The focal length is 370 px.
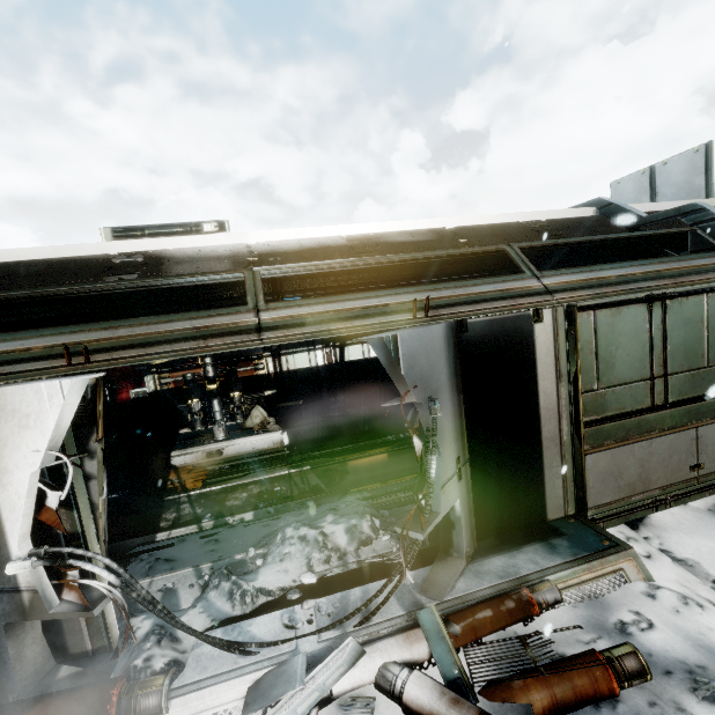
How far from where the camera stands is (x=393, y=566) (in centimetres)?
423

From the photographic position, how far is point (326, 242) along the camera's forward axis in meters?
6.29

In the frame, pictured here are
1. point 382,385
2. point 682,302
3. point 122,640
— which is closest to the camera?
point 122,640

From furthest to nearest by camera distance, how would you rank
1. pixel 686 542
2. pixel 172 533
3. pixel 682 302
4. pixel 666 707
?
pixel 172 533 → pixel 682 302 → pixel 686 542 → pixel 666 707

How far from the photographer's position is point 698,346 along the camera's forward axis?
479 cm

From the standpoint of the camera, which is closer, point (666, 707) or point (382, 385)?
point (666, 707)

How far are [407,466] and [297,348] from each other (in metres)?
5.70

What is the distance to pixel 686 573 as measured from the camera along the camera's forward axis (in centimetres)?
401

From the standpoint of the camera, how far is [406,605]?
3.64 meters

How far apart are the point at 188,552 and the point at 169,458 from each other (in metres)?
4.41

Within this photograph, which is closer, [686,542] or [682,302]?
[686,542]

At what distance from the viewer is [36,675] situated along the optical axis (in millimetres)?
3209

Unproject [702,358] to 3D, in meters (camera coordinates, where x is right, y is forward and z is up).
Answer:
(4.54, 4.83, -0.01)

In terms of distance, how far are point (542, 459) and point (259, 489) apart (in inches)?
219

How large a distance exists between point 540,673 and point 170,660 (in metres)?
3.07

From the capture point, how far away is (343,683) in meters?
3.01

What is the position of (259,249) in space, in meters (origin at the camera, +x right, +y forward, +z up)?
(-1.58, 6.02, 1.75)

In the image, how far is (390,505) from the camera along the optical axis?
6.37m

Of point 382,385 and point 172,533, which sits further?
point 382,385

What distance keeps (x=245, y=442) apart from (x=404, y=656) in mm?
7595

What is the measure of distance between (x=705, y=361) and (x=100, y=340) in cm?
723

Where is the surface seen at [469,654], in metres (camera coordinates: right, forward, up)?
(0.97, 3.20, -2.59)

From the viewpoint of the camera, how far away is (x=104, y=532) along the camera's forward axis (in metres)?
3.77
